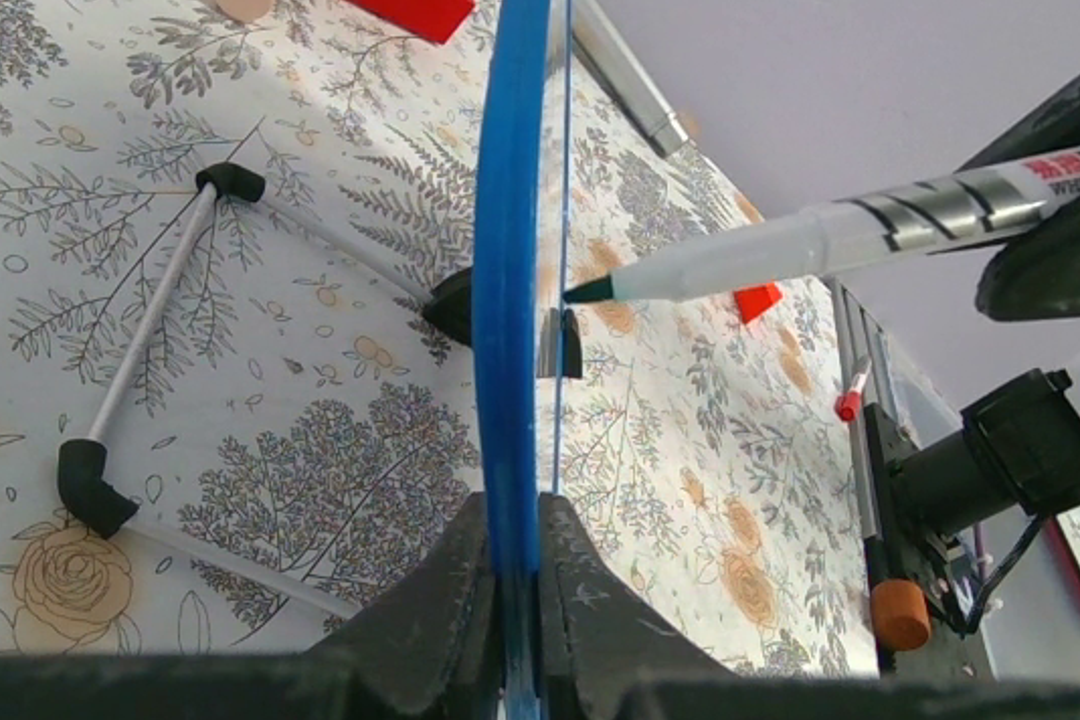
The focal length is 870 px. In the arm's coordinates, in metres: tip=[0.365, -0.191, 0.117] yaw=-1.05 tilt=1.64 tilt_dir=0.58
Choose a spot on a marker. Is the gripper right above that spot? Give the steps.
Marker: pixel (979, 205)
Spot straight below the gripper: (515, 514)
Gap right in the image ≈ 0.015 m
Gap up in the image ≈ 0.011 m
Image right, in the arm's axes = (cos(yaw), sin(yaw)) = (cos(-1.05), sin(-1.05)) = (0.498, -0.867)
Image up, in the arm's axes = (-sin(yaw), cos(yaw)) = (0.867, 0.498)
Move = gap right × image right + gap up × image up = 0.015 × (0.498, -0.867) + 0.011 × (0.867, 0.498) = (0.017, -0.008) m
New position = tip + move = (0.365, -0.191) + (0.017, -0.008) = (0.382, -0.199) m
Length of the move = √(0.017² + (-0.008)²) = 0.019 m
Lined up (within 0.02 m)? 0.019 < 0.02, so yes
